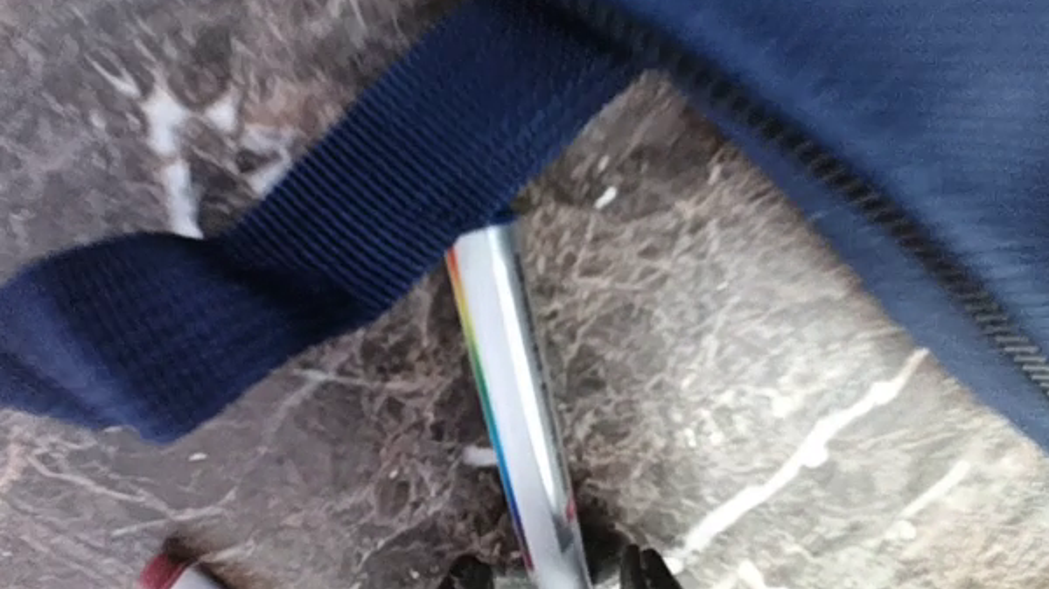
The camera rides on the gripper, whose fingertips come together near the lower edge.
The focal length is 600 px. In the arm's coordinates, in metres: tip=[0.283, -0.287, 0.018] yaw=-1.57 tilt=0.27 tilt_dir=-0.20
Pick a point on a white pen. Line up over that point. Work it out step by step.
White pen: at (516, 397)
Spot straight below the gripper: (558, 576)
Offset right in the image: about -0.005 m
Offset up in the image: about 0.035 m
Image right, in the arm's axes = (cos(yaw), sin(yaw)) = (cos(-1.57), sin(-1.57)) = (0.001, -1.000)
Image up, in the arm's axes = (-sin(yaw), cos(yaw)) = (1.000, 0.001)
Move = offset right * image right + offset up * image up = -0.005 * (0.001, -1.000) + 0.035 * (1.000, 0.001) = (0.035, 0.005) m
New position = tip + move = (0.283, -0.287) + (0.035, 0.005) = (0.318, -0.282) m
Length of the move = sqrt(0.035^2 + 0.005^2) = 0.035 m
Lined up to begin with (within 0.02 m)? 0.035 >= 0.02, so no
